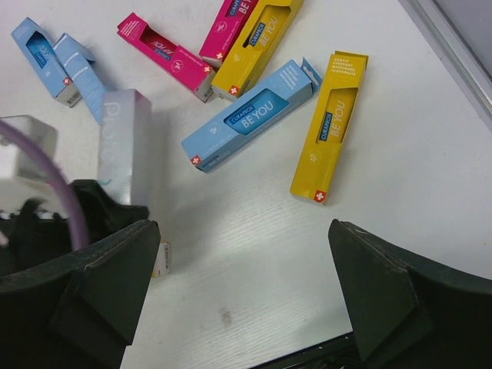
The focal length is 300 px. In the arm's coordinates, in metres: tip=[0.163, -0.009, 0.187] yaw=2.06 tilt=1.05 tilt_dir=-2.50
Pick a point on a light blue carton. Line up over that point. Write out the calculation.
Light blue carton: at (293, 84)
Where the gripper would land: (284, 227)
Gap right in the image ≈ 0.015 m
Gap up in the image ≈ 0.151 m
Image right, in the arm's axes = (cos(yaw), sin(yaw)) = (cos(2.06), sin(2.06)) = (-0.470, 0.883)
Image up, in the arm's axes = (-sin(yaw), cos(yaw)) = (-0.883, -0.470)
Move = gap right × image right + gap up × image up = 0.015 × (-0.470, 0.883) + 0.151 × (-0.883, -0.470) = (-0.140, -0.058) m
New position = tip + move = (0.163, -0.009) + (-0.140, -0.058) = (0.023, -0.067) m
Distance to move = √((-0.140)² + (-0.058)²) = 0.152 m
Lined up already (within 0.02 m)? 0.152 ≥ 0.02, so no
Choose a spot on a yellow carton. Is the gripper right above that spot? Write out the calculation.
Yellow carton: at (344, 77)
Where the gripper would land: (284, 227)
Gap right in the image ≈ 0.067 m
Gap up in the image ≈ 0.152 m
Image right, in the arm's axes = (cos(yaw), sin(yaw)) = (cos(2.06), sin(2.06)) = (-0.470, 0.883)
Image up, in the arm's axes = (-sin(yaw), cos(yaw)) = (-0.883, -0.470)
Move = gap right × image right + gap up × image up = 0.067 × (-0.470, 0.883) + 0.152 × (-0.883, -0.470) = (-0.166, -0.012) m
New position = tip + move = (0.163, -0.009) + (-0.166, -0.012) = (-0.003, -0.021) m
Distance to move = √((-0.166)² + (-0.012)²) = 0.166 m
Lined up (within 0.02 m)? 0.166 ≥ 0.02, so no
